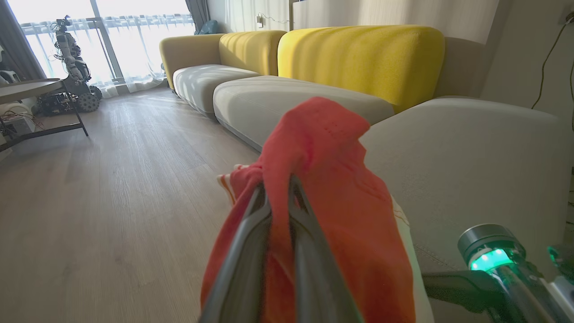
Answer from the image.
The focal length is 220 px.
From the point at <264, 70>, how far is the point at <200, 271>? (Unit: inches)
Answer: ~65.7 in
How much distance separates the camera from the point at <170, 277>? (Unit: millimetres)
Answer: That's 689 mm.
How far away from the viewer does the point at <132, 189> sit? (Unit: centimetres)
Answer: It's roughly 109.8 cm from the lens.
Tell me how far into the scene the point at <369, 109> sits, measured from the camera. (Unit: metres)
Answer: 0.998 m or so.
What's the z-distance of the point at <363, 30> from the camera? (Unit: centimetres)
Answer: It's 117.1 cm away.
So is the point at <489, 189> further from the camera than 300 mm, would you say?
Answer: yep
